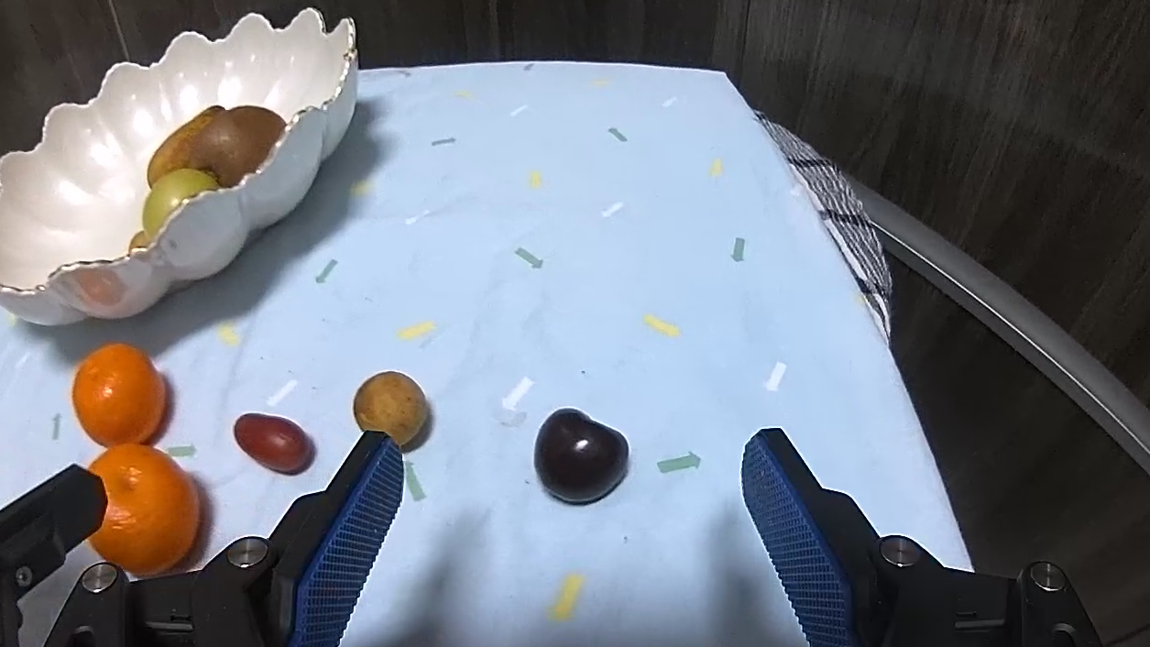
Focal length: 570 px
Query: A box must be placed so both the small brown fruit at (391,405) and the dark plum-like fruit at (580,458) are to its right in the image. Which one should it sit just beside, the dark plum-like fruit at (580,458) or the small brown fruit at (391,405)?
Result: the small brown fruit
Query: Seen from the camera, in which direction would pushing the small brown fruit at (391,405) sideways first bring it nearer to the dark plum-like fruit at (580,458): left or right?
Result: right
